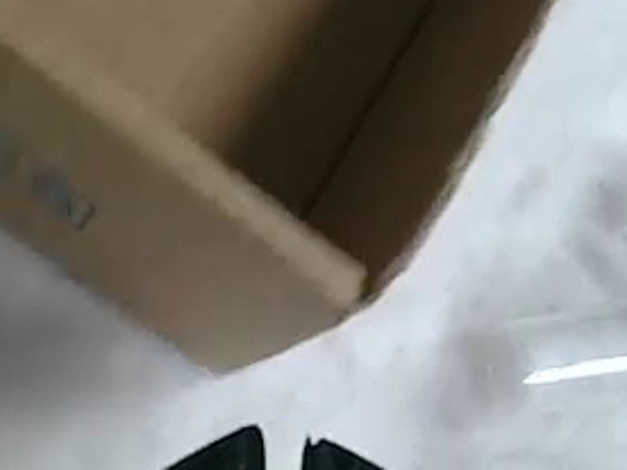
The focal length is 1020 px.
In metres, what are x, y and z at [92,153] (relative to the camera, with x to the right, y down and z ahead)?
(-0.029, -0.011, 0.138)

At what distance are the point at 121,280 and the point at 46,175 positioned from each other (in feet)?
0.088

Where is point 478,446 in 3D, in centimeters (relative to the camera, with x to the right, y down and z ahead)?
(3.4, 4.4, 20.8)

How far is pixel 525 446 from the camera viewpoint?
208 mm

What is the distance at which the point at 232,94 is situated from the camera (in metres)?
0.198

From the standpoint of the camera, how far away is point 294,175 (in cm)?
20.1

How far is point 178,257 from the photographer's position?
153 mm

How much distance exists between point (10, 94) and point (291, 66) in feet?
0.258

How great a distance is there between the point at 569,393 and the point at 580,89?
2.90 inches

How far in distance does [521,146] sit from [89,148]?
4.63 inches

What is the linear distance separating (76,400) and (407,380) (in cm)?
6.6

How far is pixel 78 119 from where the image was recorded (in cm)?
13.2

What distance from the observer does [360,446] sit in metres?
0.198

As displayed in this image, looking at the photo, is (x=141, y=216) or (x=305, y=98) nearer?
(x=141, y=216)

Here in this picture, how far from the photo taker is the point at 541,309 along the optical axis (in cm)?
21.9

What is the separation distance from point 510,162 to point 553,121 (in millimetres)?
15

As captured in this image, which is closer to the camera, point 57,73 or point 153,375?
point 57,73

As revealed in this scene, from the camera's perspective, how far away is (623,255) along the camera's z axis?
22.7 centimetres

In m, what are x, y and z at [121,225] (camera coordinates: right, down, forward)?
(-0.028, -0.001, 0.153)

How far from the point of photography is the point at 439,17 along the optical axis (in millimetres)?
209
